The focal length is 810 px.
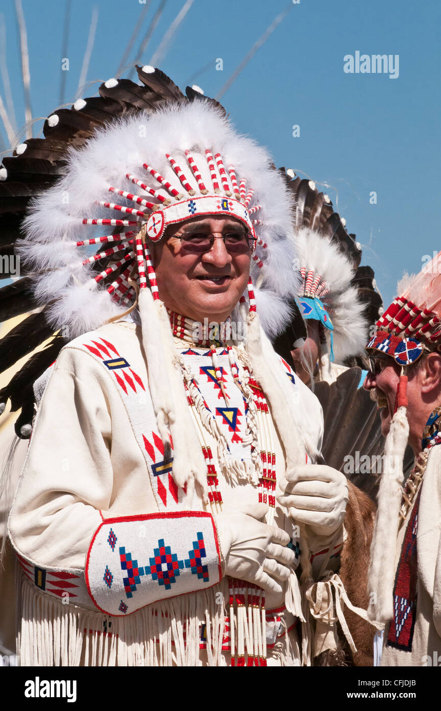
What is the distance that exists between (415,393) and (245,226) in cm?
95

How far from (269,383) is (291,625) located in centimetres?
91

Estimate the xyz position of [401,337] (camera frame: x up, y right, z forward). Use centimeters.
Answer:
(6, 61, 271)

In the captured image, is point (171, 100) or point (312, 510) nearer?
point (312, 510)

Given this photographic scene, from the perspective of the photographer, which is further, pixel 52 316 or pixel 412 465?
pixel 412 465

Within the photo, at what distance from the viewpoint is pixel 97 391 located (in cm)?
284

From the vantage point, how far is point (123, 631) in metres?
2.68

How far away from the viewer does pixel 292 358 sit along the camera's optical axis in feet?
13.6

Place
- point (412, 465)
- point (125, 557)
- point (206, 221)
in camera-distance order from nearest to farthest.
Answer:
point (125, 557)
point (206, 221)
point (412, 465)

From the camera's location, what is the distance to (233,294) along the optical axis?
3100 millimetres

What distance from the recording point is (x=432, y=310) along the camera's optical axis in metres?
2.62

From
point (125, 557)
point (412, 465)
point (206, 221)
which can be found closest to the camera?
point (125, 557)

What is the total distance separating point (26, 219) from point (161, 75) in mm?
889

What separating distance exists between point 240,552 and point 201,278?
103 centimetres

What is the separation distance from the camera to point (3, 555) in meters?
2.96

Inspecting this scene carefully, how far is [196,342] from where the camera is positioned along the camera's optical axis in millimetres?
3176

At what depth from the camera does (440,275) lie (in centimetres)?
263

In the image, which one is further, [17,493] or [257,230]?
[257,230]

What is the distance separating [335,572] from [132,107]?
6.83 feet

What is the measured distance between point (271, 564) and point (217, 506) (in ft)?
0.88

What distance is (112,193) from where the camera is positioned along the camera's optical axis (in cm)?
320

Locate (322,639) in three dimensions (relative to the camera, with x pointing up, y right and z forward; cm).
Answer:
(-106, 38, 301)

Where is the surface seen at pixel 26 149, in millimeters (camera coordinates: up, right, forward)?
(843, -793, 3313)
